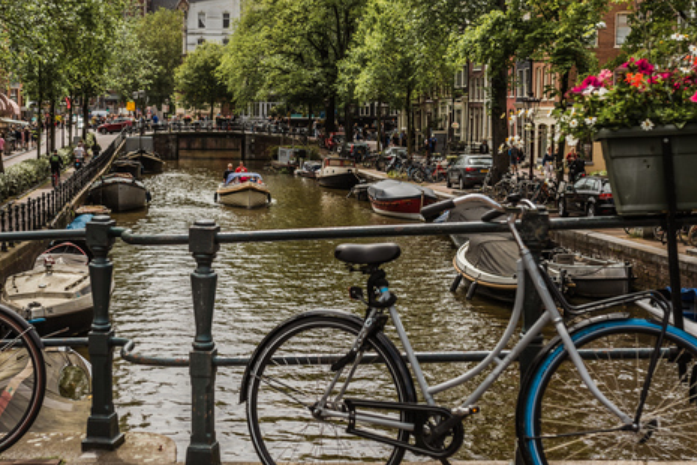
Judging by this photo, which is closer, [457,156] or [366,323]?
[366,323]

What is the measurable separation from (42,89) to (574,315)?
3925 cm

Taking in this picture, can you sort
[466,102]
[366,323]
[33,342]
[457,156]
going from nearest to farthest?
1. [366,323]
2. [33,342]
3. [457,156]
4. [466,102]

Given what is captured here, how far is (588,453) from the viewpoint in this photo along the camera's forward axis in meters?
4.09

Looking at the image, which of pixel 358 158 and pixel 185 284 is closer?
pixel 185 284

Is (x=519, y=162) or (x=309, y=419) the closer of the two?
(x=309, y=419)

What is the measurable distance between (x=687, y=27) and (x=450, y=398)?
19920mm

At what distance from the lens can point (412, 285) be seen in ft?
74.9

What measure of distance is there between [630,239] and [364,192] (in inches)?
845

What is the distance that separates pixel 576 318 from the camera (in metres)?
3.92

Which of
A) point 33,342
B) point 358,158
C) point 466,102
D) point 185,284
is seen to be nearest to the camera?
point 33,342

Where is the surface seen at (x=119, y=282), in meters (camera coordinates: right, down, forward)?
(-5.80, 1.27, 23.31)

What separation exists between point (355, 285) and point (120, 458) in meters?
1.53

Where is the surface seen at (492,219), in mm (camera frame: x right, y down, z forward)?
(656, -60, 4271)

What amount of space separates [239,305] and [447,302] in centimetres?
467

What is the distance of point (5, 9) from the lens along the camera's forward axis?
20522mm

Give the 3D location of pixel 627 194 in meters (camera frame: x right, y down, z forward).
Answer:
(1.20, -0.17, 4.04)

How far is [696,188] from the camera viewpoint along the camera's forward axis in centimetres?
401

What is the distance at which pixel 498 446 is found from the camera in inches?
464

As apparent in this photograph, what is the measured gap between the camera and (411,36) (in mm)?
39099

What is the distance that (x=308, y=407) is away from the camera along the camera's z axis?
4.12 metres

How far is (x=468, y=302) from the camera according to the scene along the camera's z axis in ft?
68.5

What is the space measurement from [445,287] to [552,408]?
18.9 meters
